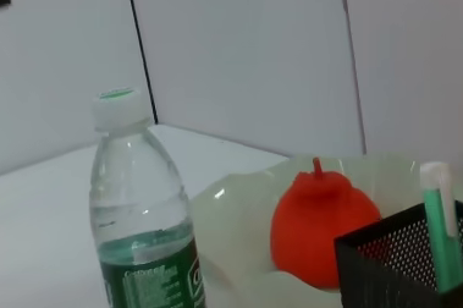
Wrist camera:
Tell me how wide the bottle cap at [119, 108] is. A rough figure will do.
3cm

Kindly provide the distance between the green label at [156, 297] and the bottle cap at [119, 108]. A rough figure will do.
11cm

